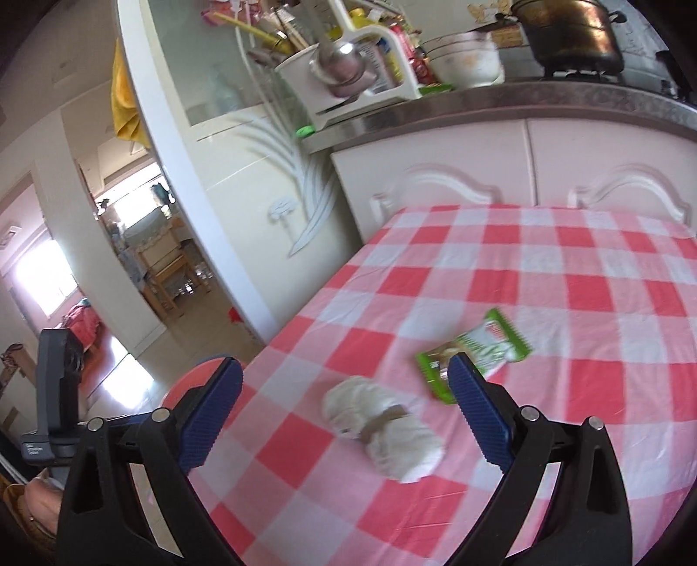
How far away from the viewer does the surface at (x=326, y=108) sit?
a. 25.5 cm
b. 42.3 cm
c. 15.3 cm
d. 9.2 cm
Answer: b.
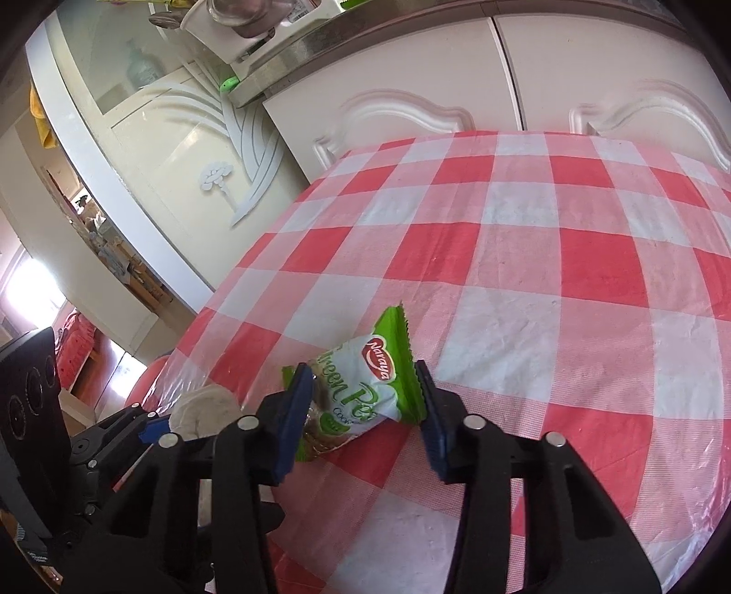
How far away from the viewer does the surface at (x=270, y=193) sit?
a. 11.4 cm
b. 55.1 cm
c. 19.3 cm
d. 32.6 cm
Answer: b.
